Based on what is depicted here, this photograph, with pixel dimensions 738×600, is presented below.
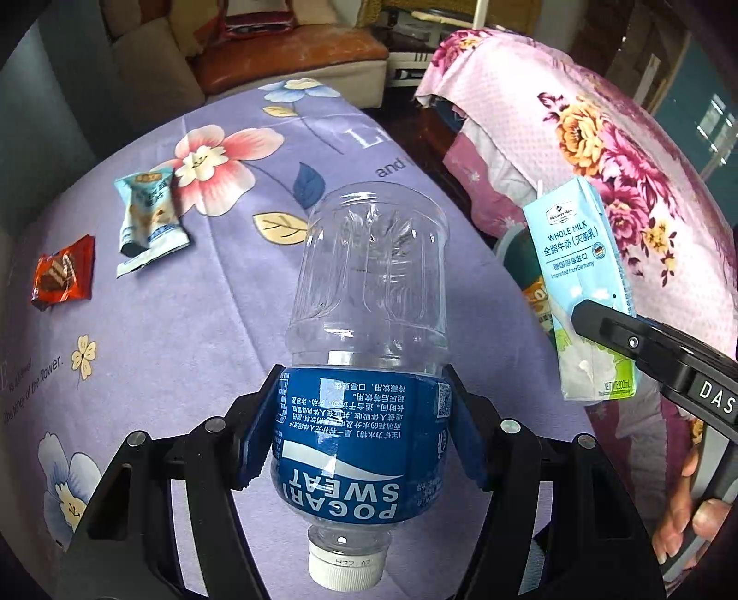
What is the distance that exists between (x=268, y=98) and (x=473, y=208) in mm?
522

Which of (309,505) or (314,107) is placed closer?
(309,505)

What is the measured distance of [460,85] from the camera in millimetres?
463

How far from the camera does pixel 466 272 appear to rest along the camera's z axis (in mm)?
200

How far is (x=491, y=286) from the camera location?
0.645 ft

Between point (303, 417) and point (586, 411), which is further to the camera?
point (586, 411)

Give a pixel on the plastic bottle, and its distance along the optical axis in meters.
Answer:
(369, 333), 0.085 meters

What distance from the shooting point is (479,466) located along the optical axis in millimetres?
67

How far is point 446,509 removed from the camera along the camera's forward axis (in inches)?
5.24

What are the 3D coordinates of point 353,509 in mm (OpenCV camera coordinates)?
(-2, 58, 63)

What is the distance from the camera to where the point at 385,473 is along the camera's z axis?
6.7 cm

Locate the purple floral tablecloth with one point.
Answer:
[185,369]

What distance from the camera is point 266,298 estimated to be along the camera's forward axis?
0.601 ft

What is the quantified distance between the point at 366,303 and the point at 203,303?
0.146 metres

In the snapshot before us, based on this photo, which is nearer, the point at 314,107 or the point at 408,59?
the point at 314,107

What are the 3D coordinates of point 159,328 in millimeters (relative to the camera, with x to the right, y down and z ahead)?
(-147, 21, 169)

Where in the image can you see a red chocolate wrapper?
(62, 275)

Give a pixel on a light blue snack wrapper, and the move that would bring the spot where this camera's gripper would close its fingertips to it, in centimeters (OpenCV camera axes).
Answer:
[148,213], offset (-19.3, -11.4, 6.5)

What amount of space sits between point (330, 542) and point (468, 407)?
0.065 m

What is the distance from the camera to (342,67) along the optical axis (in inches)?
27.61

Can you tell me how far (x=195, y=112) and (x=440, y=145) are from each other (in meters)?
0.659
